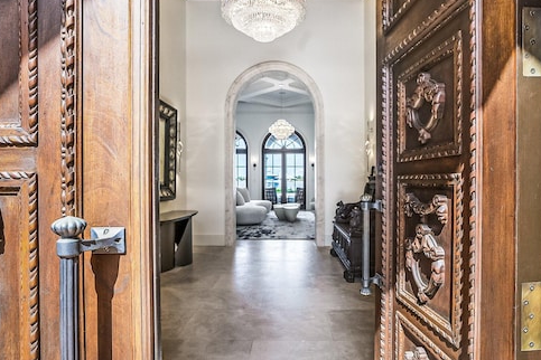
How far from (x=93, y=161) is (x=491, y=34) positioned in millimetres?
995

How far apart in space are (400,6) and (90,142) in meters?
1.16

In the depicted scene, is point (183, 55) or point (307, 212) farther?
point (307, 212)

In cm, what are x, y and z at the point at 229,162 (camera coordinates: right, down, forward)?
(-80, -33, 642)

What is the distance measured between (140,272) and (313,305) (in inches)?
109

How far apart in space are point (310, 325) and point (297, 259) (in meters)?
2.38

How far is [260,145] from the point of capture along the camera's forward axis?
45.5 feet

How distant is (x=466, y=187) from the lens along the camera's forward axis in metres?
0.82

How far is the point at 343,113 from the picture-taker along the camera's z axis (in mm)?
6386

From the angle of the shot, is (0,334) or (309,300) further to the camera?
(309,300)

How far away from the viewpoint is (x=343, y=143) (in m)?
6.38

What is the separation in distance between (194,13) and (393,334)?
22.2 feet

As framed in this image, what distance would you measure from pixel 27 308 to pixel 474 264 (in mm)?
1111

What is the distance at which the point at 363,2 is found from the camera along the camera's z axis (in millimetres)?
6320

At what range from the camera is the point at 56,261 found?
2.71ft

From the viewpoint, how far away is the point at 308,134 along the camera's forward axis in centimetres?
1391

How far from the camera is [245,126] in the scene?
13830mm

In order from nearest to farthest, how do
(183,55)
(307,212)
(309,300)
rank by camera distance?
(309,300) < (183,55) < (307,212)

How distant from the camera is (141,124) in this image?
2.73 ft

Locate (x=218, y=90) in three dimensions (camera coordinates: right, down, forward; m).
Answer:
(-1.00, -1.76, 6.47)

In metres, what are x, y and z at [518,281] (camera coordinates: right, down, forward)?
(0.52, 0.21, 0.67)

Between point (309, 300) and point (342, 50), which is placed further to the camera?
point (342, 50)

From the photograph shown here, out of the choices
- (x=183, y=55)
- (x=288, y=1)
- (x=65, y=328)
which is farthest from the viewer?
(x=183, y=55)
